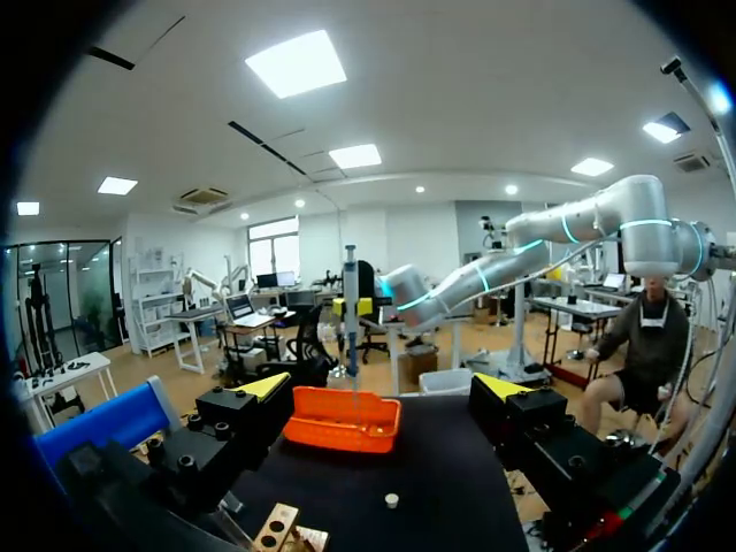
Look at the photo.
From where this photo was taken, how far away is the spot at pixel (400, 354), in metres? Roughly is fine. 2.50 metres.
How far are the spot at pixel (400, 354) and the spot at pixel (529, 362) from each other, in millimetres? 1373 millimetres.
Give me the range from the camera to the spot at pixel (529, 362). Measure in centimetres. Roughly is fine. 207 centimetres.
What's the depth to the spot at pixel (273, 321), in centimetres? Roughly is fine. 210 centimetres.
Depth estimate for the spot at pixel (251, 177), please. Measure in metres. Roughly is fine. 2.99 metres.
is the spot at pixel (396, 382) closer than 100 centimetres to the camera No.
